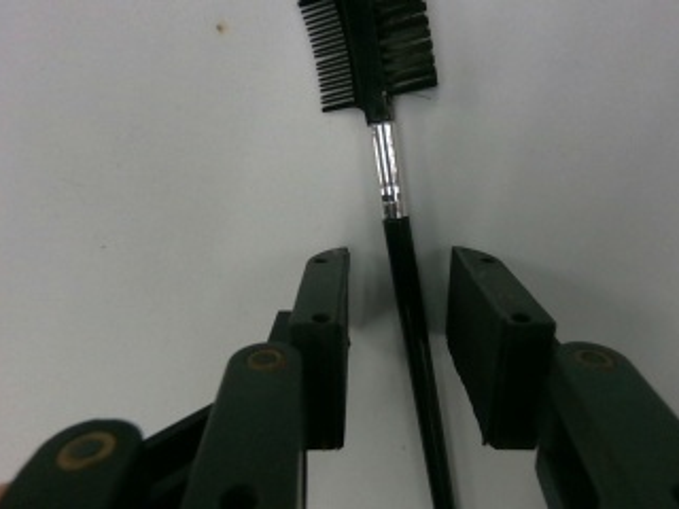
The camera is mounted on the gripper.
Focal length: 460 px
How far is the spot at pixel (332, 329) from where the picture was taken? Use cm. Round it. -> 7cm
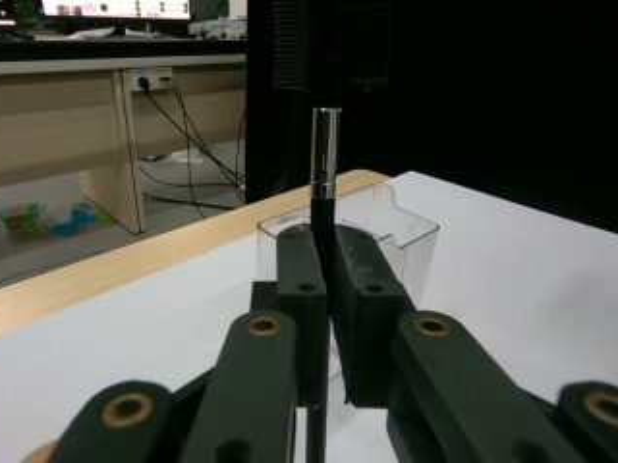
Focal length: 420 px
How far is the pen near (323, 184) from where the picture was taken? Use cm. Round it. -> 10cm
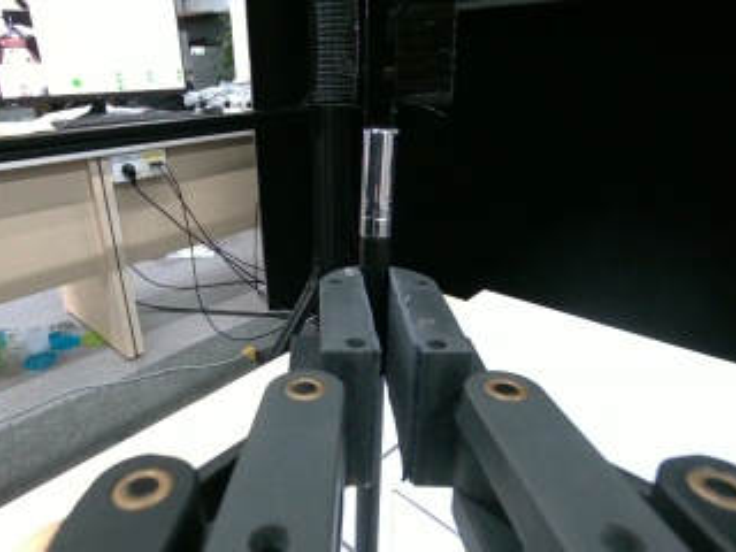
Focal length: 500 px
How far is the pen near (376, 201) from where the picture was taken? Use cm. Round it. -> 10cm
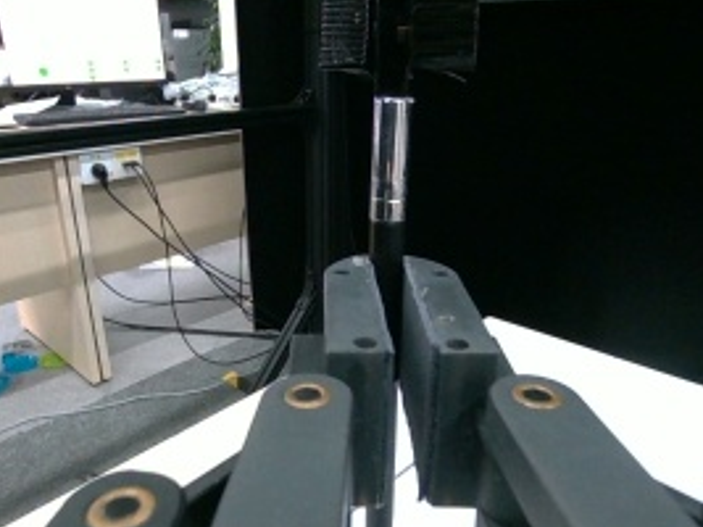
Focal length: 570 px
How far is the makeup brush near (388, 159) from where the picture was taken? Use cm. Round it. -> 10cm
